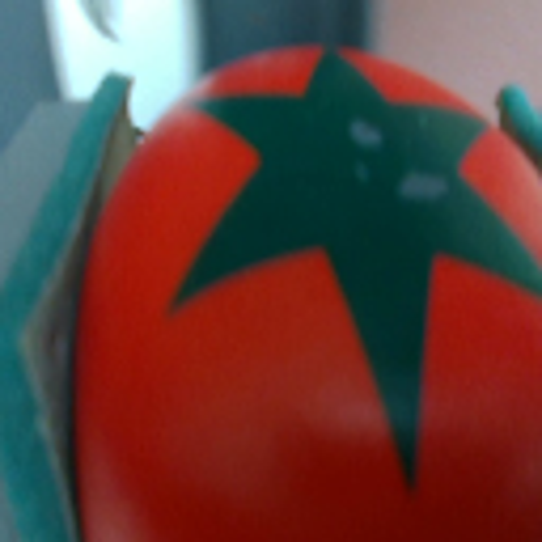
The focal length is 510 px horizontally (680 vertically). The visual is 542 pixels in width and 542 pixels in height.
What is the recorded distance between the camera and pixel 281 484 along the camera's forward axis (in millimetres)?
46

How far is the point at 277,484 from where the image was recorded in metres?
0.046

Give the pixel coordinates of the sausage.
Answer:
(277, 383)
